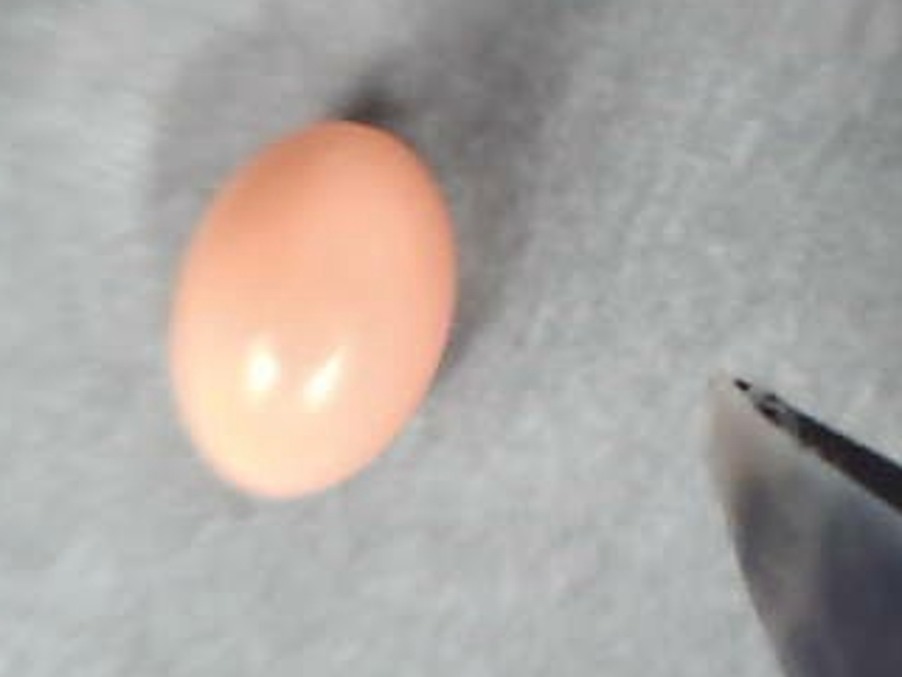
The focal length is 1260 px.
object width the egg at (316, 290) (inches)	1.7
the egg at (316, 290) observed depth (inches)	7.3
